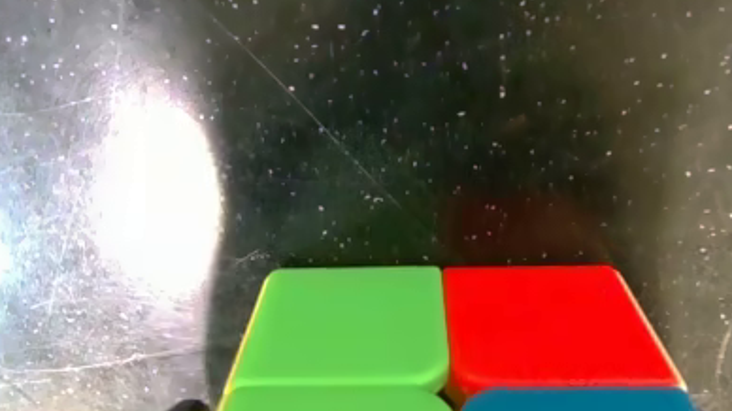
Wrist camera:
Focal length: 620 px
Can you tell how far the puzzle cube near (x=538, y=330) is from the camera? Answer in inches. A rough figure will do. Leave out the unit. 3
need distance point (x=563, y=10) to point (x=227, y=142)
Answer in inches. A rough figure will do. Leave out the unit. 2
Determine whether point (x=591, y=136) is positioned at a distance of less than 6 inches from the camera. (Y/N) Y
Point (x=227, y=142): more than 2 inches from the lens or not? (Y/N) Y
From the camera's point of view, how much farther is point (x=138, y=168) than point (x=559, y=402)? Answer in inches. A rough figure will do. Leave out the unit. 1
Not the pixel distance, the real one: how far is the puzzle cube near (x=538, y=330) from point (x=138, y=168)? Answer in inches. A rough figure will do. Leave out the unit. 2
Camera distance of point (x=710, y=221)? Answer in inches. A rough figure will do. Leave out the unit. 3
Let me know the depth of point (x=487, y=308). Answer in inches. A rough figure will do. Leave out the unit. 3
